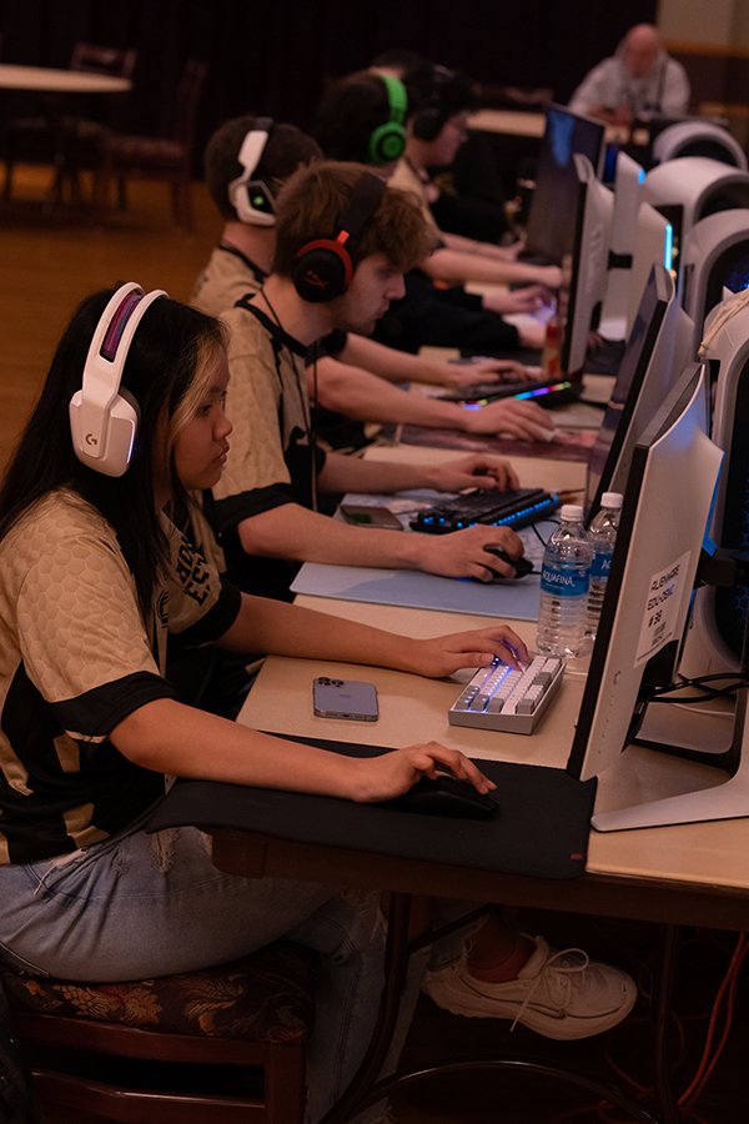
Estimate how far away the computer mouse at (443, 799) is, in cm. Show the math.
Edges: (390, 801), (496, 814)
Physical size ≈ 10.2 cm
Size in pixels = sqrt((496 - 390)^2 + (814 - 801)^2) = 107 px
Focal length ≈ 2850 px
Depth = focal length * physical size / size in pixels = 2850 * 10.2 / 107 = 271.7 cm
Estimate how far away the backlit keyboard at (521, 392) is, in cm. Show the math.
Edges: (442, 401), (582, 388)
Physical size ≈ 30.9 cm
Size in pixels = sqrt((582 - 442)^2 + (401 - 388)^2) = 141 px
Depth = focal length * physical size / size in pixels = 2850 * 30.9 / 141 = 624.6 cm
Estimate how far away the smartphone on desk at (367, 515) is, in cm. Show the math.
Edges: (339, 514), (400, 521)
Physical size ≈ 9.8 cm
Size in pixels = sqrt((400 - 339)^2 + (521 - 514)^2) = 61 px
Depth = focal length * physical size / size in pixels = 2850 * 9.8 / 61 = 457.9 cm
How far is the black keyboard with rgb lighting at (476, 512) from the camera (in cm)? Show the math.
Edges: (415, 516), (560, 508)
Physical size ≈ 23.6 cm
Size in pixels = sqrt((560 - 415)^2 + (516 - 508)^2) = 145 px
Depth = focal length * physical size / size in pixels = 2850 * 23.6 / 145 = 463.9 cm
